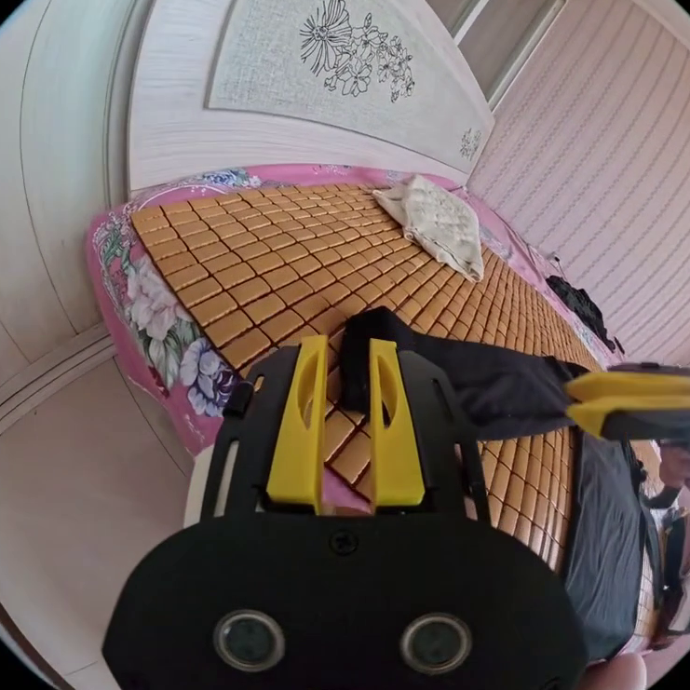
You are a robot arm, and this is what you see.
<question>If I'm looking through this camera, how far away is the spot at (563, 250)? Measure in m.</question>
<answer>1.700 metres</answer>
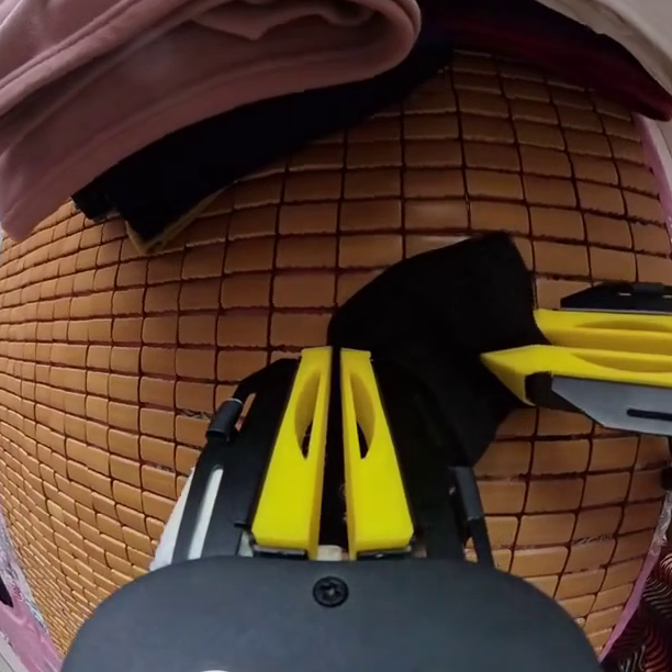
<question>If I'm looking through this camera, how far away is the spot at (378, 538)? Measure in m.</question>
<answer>0.059 metres</answer>
